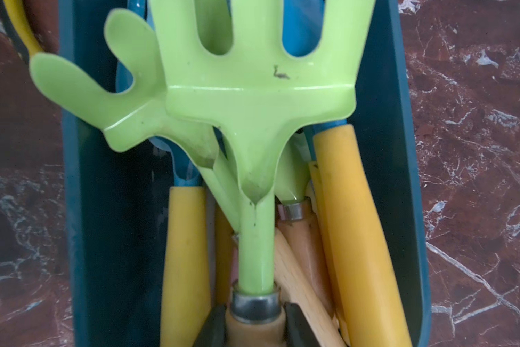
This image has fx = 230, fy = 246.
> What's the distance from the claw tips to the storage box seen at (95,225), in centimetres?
The storage box seen at (95,225) is 7.7 cm away.
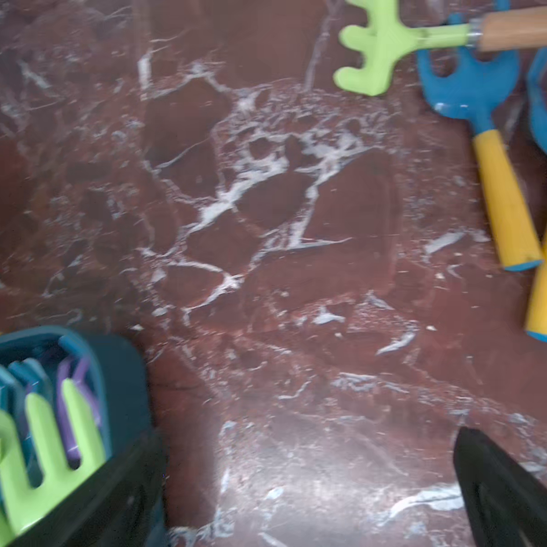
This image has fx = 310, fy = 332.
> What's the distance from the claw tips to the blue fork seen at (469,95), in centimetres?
The blue fork seen at (469,95) is 27.1 cm away.
